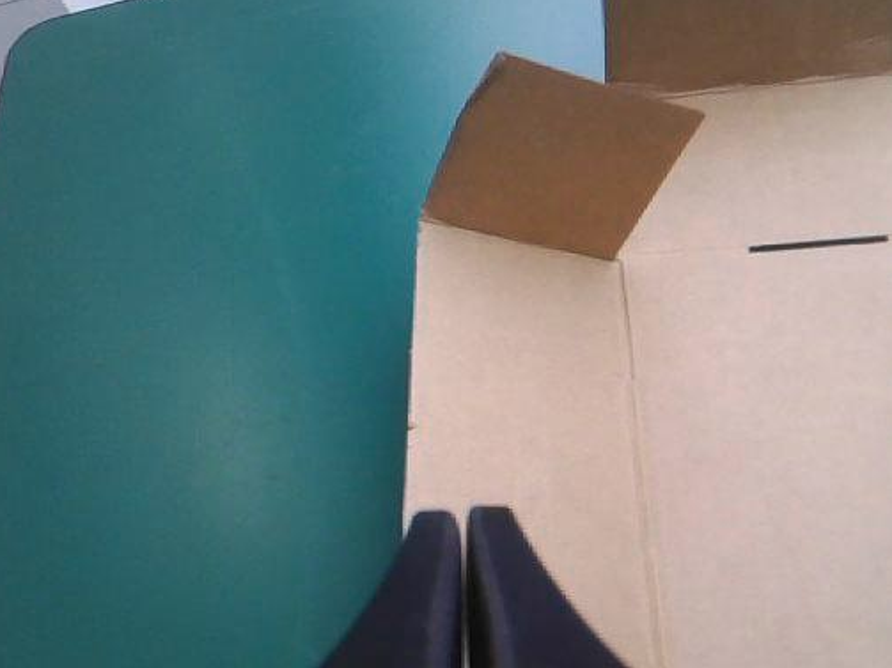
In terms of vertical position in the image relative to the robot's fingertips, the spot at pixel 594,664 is further down.
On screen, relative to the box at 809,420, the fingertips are lower.
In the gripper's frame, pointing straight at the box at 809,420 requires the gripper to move down.
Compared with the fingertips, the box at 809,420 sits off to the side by 144 millimetres right.
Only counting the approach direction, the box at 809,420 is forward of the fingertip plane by 221 millimetres.
